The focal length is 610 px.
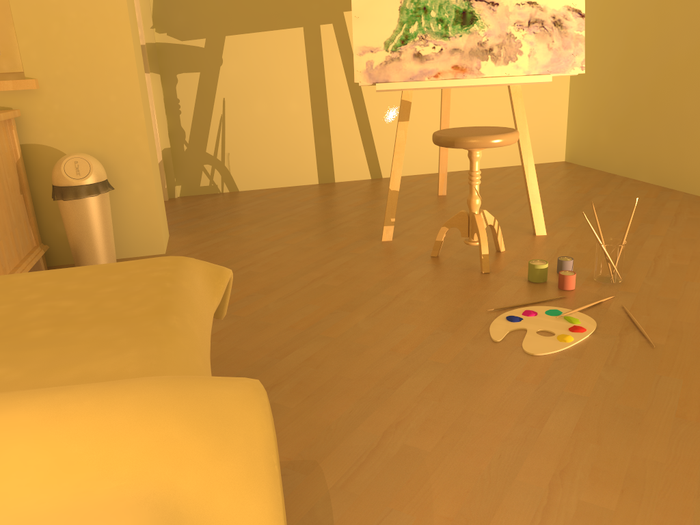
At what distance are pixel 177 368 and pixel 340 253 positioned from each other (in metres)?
1.91

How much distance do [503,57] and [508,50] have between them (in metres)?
0.04

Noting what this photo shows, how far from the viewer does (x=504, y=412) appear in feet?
4.94

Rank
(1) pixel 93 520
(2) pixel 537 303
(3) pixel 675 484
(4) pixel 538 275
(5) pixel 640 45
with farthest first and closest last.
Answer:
1. (5) pixel 640 45
2. (4) pixel 538 275
3. (2) pixel 537 303
4. (3) pixel 675 484
5. (1) pixel 93 520

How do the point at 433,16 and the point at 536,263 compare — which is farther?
the point at 433,16

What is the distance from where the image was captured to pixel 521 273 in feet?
8.02

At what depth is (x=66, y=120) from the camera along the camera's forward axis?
2.68 metres

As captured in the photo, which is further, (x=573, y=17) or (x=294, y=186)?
(x=294, y=186)

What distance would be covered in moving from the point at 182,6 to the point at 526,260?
278cm

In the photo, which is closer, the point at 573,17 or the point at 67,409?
the point at 67,409

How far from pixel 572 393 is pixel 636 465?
298mm

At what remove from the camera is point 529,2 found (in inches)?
108

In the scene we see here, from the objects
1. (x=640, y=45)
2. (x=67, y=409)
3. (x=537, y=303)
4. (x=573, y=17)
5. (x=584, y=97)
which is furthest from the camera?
(x=584, y=97)

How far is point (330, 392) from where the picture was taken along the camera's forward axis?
164cm

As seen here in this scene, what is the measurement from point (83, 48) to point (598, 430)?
97.5 inches

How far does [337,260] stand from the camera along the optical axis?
272 centimetres

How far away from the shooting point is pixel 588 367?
5.57 ft

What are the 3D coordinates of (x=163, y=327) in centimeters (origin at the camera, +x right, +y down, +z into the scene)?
(-32, 11, 104)

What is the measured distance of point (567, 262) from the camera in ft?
7.80

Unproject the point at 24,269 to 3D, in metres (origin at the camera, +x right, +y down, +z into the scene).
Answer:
(-1.31, 0.03, 2.44)

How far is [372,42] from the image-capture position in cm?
279

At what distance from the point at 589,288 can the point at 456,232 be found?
0.91 meters

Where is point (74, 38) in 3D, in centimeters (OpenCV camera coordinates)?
(-118, -96, 259)
